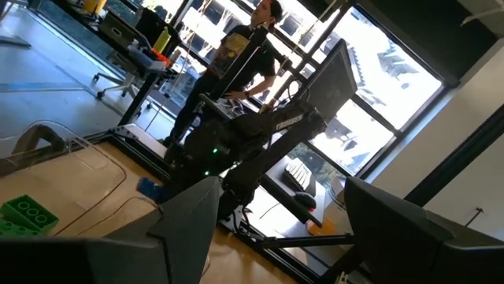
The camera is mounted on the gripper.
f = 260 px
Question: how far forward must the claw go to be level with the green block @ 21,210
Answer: 21.6 centimetres

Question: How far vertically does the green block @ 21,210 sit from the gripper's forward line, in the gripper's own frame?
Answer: down by 16.1 centimetres

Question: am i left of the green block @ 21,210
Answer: no

